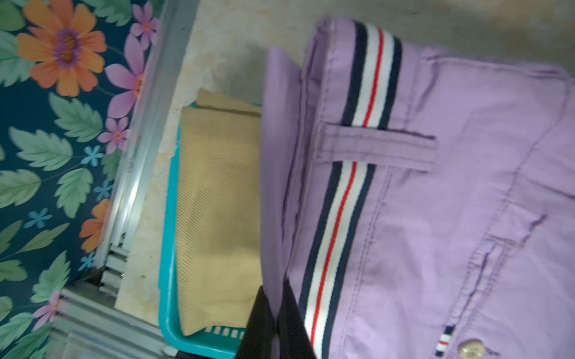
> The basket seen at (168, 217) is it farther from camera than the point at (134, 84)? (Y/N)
N
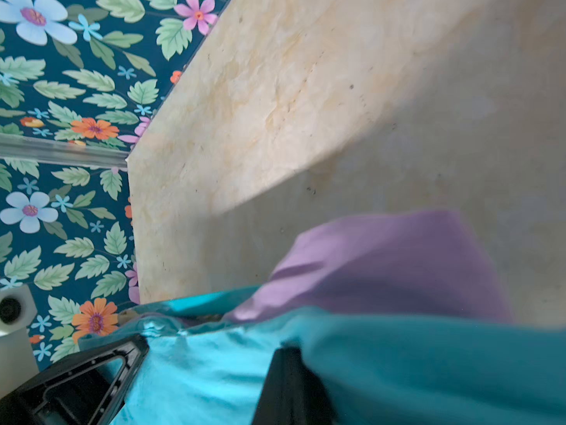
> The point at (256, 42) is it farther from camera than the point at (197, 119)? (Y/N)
N
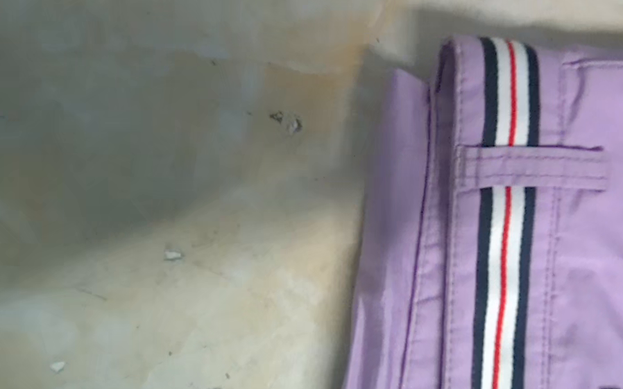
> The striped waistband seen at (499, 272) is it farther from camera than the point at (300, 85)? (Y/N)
N
